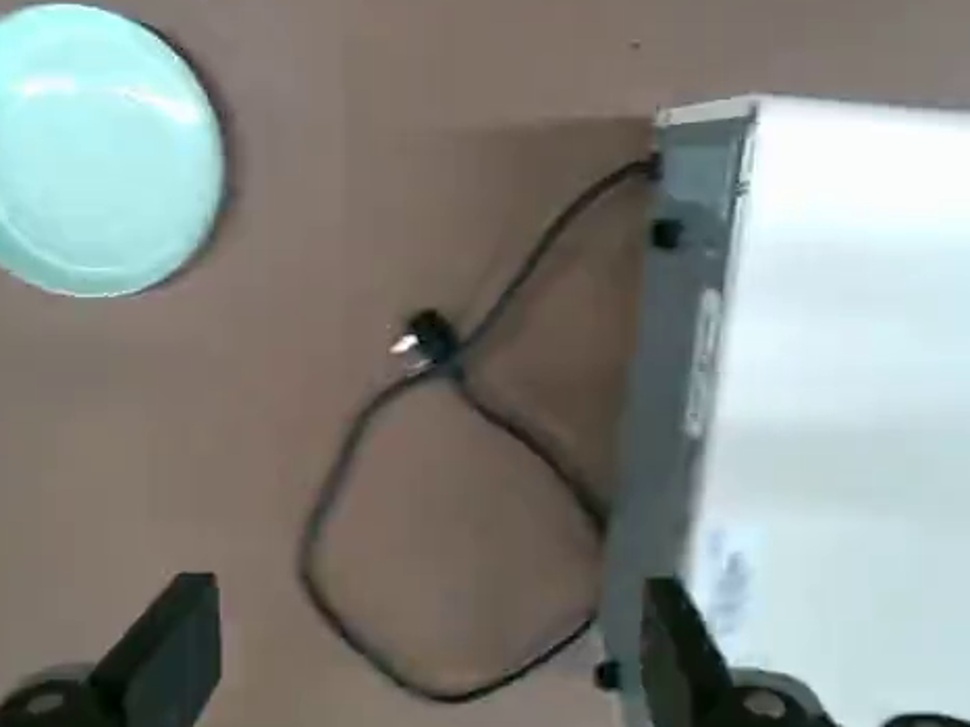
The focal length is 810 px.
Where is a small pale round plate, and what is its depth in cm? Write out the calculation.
Pixel: (79, 154)
Edges: (77, 5), (77, 295)
Size in the image = 295 − 5 = 290 px
Real size ≈ 18.7 cm
Distance from the camera = focal length × real size ÷ size in the image = 810 × 18.7 ÷ 290 = 52.2 cm
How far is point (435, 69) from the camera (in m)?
0.52
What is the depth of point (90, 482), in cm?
58.6
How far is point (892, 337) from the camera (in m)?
0.35
